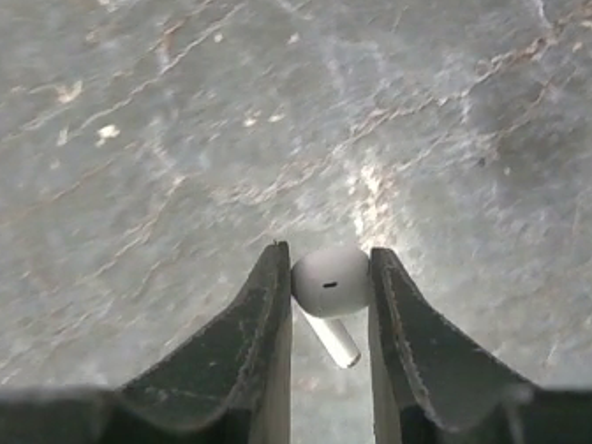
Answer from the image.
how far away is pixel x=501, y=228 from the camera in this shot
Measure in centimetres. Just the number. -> 22.0
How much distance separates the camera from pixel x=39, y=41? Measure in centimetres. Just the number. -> 28.3
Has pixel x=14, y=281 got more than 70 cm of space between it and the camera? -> no
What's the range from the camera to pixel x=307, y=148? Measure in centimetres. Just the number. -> 24.3
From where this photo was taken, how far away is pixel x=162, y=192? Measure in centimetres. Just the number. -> 27.2
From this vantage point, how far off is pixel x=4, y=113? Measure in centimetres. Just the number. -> 29.9
